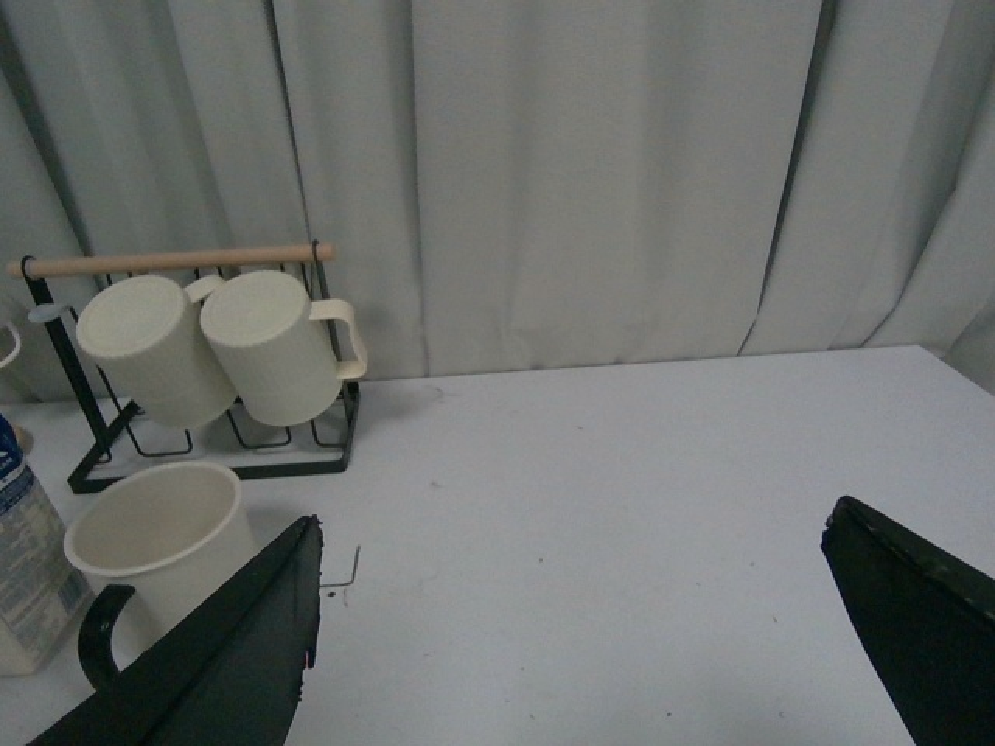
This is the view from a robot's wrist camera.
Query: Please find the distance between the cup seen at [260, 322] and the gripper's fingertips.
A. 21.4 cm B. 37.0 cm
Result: B.
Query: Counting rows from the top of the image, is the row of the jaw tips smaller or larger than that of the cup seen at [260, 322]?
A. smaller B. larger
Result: B.
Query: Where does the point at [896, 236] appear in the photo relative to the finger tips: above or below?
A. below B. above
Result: B.
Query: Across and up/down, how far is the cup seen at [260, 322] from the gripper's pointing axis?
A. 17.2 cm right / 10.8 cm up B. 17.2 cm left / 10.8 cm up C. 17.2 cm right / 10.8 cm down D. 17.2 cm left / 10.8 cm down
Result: D.
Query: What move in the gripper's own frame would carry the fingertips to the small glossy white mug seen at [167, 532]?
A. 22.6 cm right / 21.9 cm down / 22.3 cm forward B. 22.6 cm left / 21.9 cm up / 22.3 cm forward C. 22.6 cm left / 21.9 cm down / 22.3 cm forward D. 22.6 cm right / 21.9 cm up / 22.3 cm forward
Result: C.
